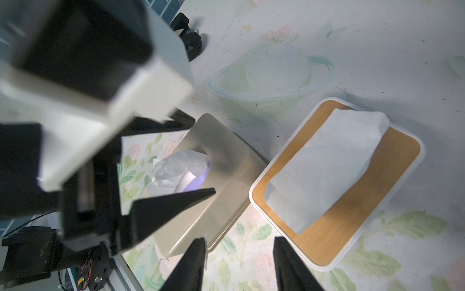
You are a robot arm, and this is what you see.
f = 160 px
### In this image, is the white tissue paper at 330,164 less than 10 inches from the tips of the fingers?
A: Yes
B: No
A

